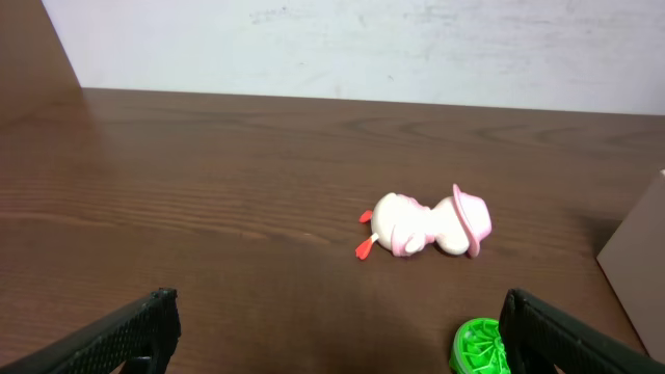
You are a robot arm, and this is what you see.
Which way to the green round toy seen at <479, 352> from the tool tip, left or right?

right

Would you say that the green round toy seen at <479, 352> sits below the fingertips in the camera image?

yes

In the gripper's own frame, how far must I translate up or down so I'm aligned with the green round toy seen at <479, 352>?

down by 12.1 centimetres

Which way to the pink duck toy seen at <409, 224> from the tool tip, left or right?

right

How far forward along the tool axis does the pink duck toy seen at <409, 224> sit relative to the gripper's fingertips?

18.3 centimetres

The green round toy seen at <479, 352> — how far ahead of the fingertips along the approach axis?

7.8 centimetres

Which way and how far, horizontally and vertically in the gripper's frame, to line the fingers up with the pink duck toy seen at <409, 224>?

right by 6.6 centimetres, then down by 8.9 centimetres

